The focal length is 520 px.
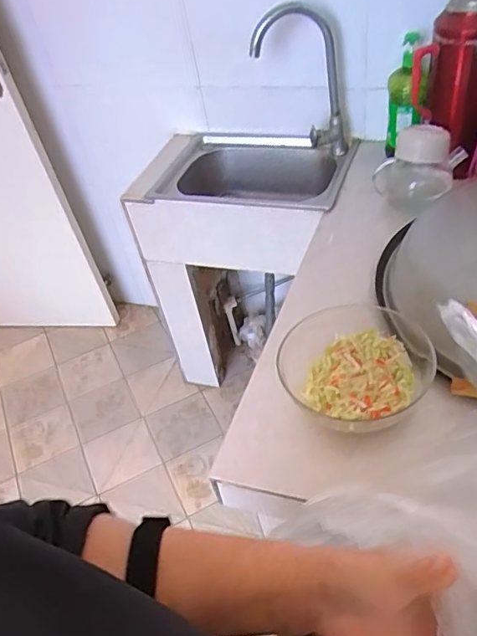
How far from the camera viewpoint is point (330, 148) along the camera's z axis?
1325 mm

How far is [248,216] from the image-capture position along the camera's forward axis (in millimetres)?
1299

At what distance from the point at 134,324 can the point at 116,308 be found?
147 millimetres

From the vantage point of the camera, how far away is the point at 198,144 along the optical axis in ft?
4.62

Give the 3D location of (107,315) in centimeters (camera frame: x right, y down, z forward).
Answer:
(-50.9, -0.4, 211.9)

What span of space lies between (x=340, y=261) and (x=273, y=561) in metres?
0.81

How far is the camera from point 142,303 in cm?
200.9

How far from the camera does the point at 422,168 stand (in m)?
1.09

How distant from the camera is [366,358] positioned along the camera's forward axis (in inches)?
31.25

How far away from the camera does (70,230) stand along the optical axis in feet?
6.35

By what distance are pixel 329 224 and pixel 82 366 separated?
1089 millimetres

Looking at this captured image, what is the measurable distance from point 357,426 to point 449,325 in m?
0.33

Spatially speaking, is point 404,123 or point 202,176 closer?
point 404,123

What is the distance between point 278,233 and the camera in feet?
4.34

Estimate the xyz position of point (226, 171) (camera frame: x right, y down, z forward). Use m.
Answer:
(-0.027, -0.365, 1.371)

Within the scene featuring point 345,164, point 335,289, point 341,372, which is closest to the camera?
point 341,372

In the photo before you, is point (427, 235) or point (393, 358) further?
point (427, 235)

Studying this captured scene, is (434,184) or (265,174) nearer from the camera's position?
(434,184)

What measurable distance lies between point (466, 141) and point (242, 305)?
0.83 m

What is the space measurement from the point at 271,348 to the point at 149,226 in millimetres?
648

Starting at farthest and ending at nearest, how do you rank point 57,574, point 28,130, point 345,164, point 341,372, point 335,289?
point 28,130 → point 345,164 → point 335,289 → point 341,372 → point 57,574

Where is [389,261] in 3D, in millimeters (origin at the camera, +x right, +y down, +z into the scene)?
(278, -102, 958)

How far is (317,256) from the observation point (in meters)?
1.11
